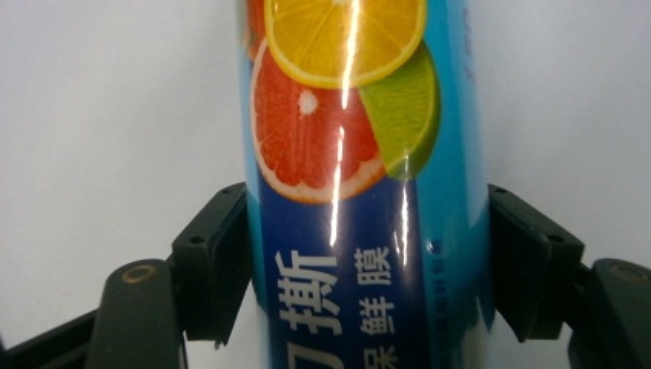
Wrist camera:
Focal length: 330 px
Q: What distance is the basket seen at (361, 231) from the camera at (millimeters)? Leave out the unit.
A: Not in view.
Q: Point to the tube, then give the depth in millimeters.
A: (346, 191), 67 mm
